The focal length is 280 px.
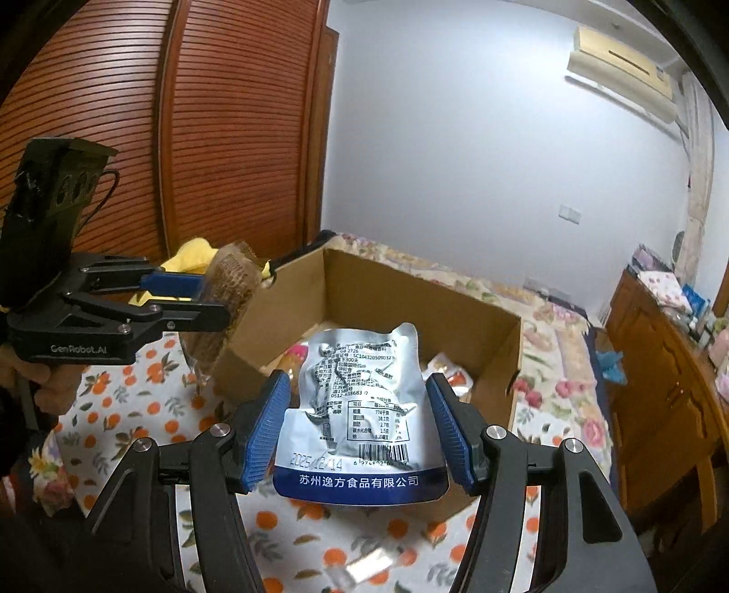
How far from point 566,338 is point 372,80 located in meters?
2.130

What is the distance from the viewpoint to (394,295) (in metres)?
0.395

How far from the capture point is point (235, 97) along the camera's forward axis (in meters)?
0.722

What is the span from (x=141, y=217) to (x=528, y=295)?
1.646 metres

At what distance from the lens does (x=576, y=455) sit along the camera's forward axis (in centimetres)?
5.4

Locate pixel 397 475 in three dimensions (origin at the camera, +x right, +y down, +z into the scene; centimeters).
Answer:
(1.5, 6.4, 8.9)

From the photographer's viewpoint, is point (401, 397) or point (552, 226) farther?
point (552, 226)

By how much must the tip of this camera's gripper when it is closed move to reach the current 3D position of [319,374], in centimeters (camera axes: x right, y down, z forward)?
(-1.8, -0.4, -0.7)

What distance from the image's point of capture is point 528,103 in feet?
4.092

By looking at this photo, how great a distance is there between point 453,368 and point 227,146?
974mm

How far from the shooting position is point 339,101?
1860mm

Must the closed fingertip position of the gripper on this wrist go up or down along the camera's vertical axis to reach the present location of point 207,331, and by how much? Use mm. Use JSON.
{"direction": "up", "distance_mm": 19}

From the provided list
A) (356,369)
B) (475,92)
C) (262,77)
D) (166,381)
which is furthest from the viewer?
(475,92)

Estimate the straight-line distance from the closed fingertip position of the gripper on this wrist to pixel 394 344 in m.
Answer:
0.024

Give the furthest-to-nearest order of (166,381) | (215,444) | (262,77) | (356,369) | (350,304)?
(262,77) > (350,304) > (166,381) > (356,369) > (215,444)

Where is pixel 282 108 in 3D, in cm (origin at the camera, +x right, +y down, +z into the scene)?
(-31.1, -80.1, 93.1)

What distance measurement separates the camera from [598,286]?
60.08 inches

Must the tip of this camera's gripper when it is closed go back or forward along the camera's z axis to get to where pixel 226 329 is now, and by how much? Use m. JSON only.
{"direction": "forward", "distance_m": 0.036}

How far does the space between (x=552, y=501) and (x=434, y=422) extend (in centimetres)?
5.8

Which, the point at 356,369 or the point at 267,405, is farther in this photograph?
the point at 356,369

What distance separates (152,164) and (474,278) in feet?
4.709

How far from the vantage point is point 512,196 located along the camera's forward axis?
1629mm

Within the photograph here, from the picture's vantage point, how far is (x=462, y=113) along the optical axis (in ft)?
4.963

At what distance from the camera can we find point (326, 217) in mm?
2442

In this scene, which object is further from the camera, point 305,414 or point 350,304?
point 350,304

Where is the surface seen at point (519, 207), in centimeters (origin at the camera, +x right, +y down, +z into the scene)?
(112.9, -65.9, 164.0)

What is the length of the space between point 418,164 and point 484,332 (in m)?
1.864
